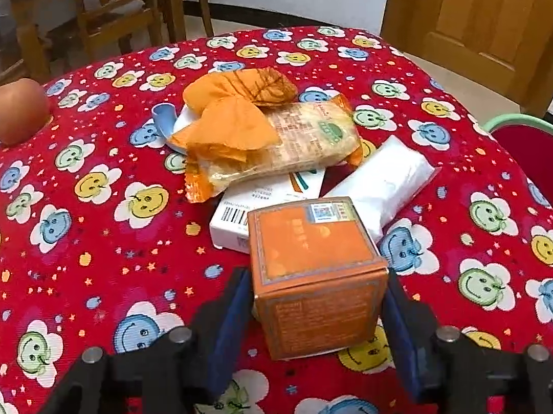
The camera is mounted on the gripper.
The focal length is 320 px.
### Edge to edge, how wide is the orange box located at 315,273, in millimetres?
43

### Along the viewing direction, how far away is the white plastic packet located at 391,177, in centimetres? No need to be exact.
17

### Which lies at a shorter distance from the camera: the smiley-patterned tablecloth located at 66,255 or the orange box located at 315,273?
orange box

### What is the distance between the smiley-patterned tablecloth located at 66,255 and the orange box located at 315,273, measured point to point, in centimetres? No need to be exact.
16

